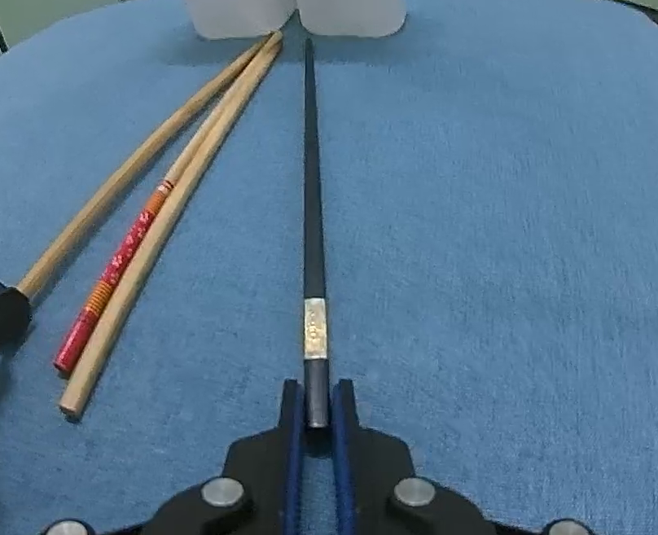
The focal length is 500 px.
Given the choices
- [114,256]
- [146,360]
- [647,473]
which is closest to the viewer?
[647,473]

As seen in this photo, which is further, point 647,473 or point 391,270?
point 391,270

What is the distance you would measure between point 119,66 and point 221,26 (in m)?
0.075

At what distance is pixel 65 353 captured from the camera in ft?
0.479

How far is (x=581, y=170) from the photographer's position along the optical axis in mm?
188

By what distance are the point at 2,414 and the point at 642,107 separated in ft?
1.052

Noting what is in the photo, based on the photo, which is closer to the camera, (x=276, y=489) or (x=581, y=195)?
(x=276, y=489)

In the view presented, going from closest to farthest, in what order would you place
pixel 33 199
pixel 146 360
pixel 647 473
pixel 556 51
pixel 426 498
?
pixel 426 498
pixel 647 473
pixel 146 360
pixel 33 199
pixel 556 51

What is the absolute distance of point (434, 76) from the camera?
0.244 m

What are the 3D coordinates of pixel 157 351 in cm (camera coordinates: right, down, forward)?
(-5.4, 2.6, 14.9)

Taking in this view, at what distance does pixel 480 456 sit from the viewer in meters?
0.119

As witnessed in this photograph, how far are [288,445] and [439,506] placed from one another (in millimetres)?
33

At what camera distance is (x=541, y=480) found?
0.112 meters

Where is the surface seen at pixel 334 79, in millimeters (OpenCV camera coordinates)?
(3, -98, 249)

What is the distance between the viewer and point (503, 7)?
0.311 meters

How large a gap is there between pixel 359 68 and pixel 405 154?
81mm

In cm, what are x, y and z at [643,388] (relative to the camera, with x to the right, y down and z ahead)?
(9.4, 3.6, 12.4)

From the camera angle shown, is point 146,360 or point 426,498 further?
point 146,360

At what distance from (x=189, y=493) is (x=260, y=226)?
0.118 m

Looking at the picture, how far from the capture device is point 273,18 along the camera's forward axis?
295 mm

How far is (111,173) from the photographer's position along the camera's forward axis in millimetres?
214

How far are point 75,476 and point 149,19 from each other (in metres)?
0.366

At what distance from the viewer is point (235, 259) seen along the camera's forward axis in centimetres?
17.2
